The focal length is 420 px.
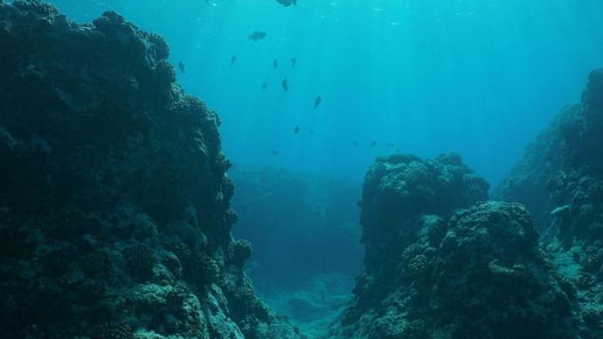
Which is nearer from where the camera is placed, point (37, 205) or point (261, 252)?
point (37, 205)

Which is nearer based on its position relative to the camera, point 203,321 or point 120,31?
point 203,321

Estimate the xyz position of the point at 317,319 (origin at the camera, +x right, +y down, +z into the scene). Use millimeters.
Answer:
(885, 7972, 22585)

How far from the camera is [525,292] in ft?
33.0

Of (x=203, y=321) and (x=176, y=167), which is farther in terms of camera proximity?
(x=176, y=167)

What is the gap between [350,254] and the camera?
3290 centimetres

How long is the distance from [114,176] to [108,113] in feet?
5.24

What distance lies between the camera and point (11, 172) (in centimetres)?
845

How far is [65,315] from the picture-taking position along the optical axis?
7793 mm

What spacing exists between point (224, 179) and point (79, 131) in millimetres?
5935

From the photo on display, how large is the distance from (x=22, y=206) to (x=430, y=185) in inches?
588

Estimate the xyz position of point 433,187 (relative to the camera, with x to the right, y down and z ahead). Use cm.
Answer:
(607, 82, 1902)

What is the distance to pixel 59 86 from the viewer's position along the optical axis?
1002 centimetres

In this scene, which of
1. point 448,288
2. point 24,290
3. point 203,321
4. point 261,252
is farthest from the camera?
point 261,252

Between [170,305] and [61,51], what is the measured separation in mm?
6734

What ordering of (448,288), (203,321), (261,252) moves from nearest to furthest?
(203,321) < (448,288) < (261,252)

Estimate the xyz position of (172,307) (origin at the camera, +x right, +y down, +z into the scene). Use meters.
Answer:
(-2.66, 2.86, 8.92)

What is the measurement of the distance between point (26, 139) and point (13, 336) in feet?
12.8

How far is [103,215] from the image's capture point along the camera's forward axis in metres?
9.77

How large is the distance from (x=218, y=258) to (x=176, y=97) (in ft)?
17.5

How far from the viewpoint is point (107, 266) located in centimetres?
877

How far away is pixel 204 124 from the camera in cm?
1385

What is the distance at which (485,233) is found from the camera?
11.3 metres
